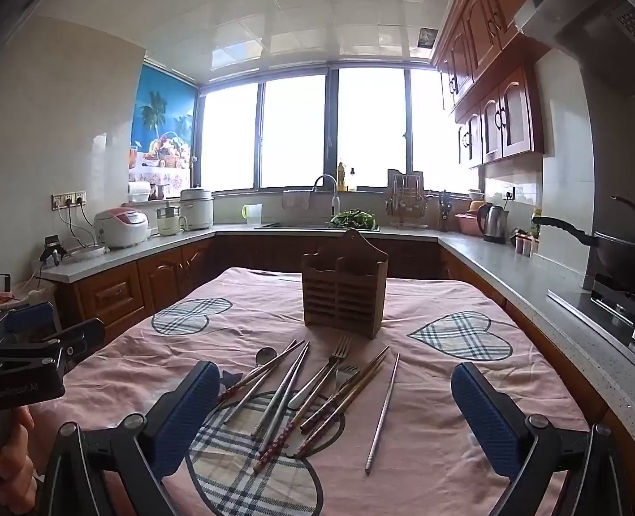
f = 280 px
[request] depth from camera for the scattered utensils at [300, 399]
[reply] roughly 29.7 centimetres
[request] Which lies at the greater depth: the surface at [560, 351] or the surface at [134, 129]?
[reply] the surface at [134, 129]
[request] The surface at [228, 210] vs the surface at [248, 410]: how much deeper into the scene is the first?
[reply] roughly 204.1 centimetres
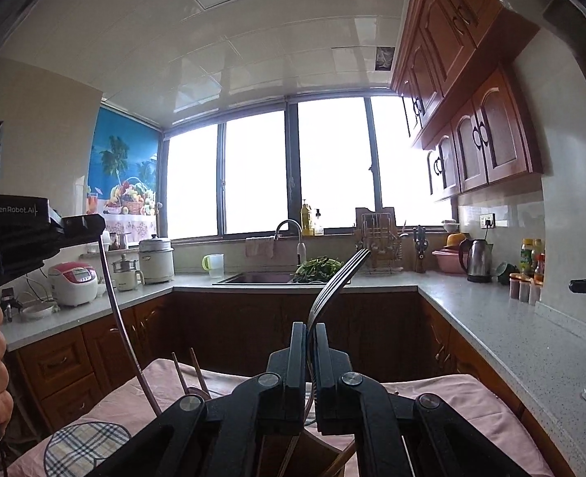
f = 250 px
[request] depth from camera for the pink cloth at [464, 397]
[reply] roughly 32.3 centimetres
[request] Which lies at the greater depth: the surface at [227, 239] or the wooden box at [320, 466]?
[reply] the surface at [227, 239]
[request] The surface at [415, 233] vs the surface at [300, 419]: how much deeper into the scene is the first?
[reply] roughly 143.5 centimetres
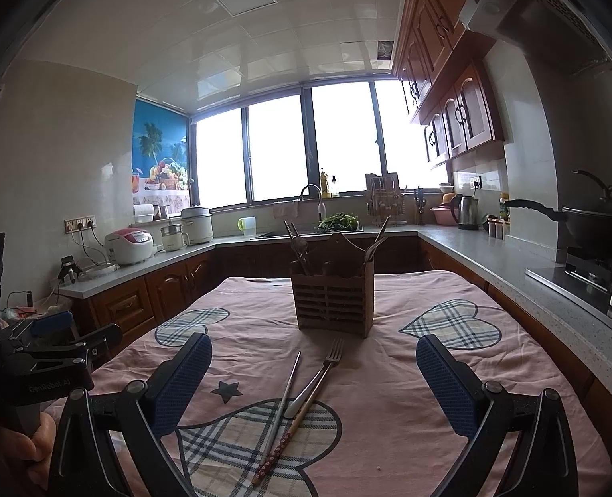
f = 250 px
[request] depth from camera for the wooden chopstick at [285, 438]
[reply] roughly 20.4 centimetres
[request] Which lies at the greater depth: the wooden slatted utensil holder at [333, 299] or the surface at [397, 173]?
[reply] the surface at [397, 173]
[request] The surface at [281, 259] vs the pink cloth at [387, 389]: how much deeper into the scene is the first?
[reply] roughly 139.3 centimetres
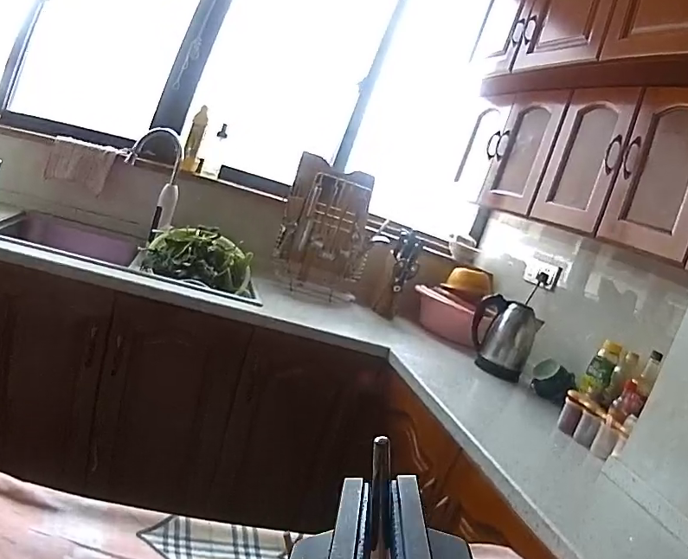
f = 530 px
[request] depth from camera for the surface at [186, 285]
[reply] roughly 132.0 centimetres
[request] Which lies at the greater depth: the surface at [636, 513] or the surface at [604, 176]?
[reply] the surface at [604, 176]
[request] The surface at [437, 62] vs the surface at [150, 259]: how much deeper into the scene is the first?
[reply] roughly 62.6 centimetres
